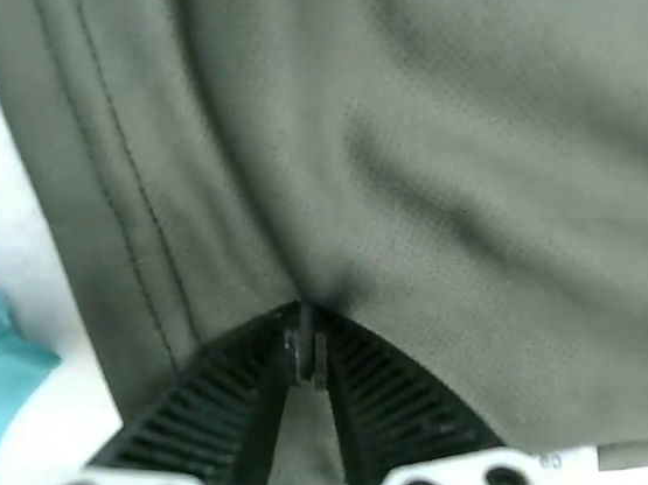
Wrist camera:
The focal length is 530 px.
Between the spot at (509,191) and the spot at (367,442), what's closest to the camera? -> The spot at (367,442) is nearer.
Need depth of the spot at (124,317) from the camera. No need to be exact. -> Roughly 133 millimeters.
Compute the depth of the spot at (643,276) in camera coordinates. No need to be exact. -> It's 130 millimeters away.
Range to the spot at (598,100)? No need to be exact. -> That's 119 millimeters.
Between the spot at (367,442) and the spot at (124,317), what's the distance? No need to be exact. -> The distance is about 75 millimeters.
